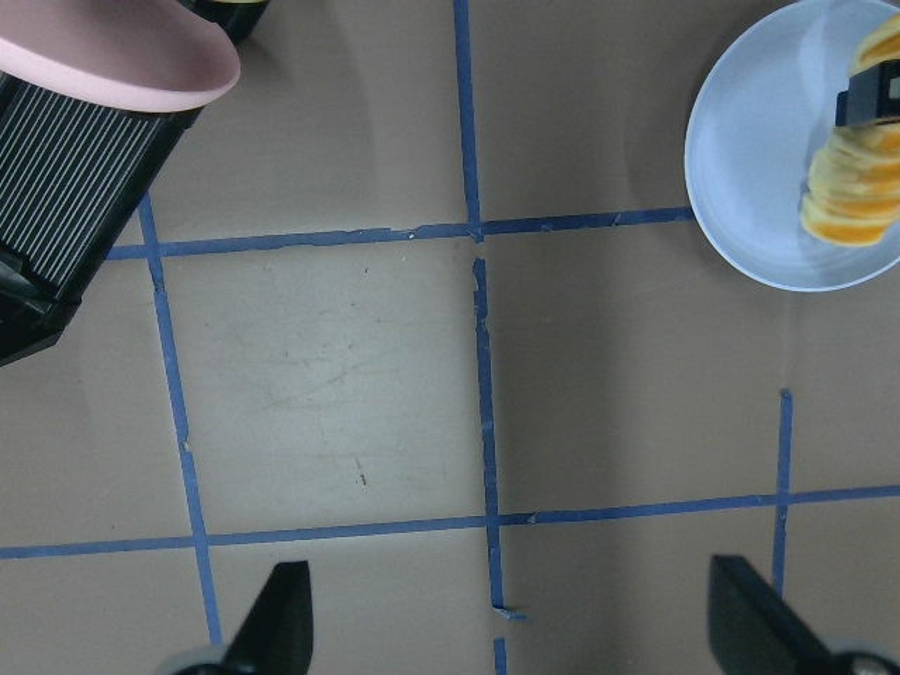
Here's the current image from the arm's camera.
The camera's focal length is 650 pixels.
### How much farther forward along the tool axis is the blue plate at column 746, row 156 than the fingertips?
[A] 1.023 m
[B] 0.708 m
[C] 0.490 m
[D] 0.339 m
D

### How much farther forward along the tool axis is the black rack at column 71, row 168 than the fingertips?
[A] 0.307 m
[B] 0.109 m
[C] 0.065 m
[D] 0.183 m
A

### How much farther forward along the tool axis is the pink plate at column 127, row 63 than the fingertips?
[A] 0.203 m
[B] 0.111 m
A

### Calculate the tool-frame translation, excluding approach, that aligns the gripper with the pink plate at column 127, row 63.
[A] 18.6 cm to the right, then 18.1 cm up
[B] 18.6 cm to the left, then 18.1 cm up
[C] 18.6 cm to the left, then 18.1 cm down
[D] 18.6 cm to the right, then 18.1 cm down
B

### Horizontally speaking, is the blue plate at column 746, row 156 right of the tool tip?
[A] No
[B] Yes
B

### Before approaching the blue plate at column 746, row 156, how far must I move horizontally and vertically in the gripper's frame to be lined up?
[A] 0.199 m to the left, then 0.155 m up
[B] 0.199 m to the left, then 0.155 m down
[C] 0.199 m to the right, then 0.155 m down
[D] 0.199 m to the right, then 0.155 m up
D

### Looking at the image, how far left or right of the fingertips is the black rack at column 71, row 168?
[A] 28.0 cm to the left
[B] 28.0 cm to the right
A

